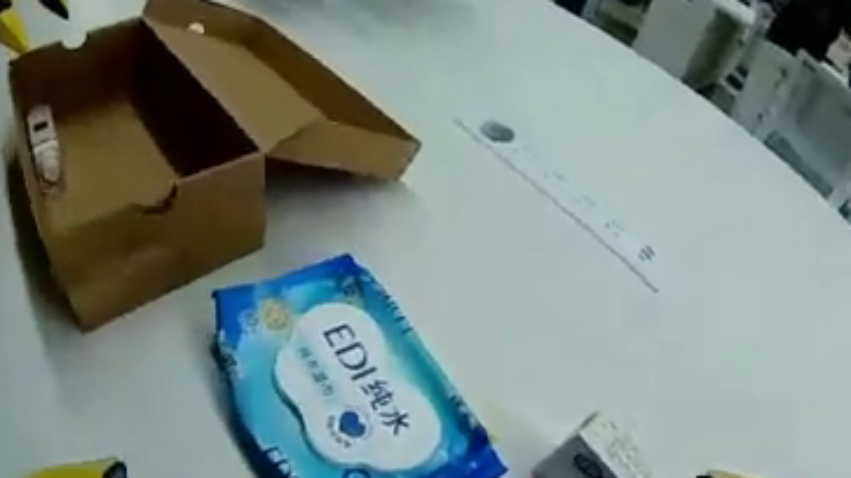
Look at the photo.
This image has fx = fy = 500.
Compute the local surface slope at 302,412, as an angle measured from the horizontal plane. 6°
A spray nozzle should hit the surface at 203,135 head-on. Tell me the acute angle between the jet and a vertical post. 83°
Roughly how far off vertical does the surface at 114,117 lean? 88°
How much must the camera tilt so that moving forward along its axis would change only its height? 46°
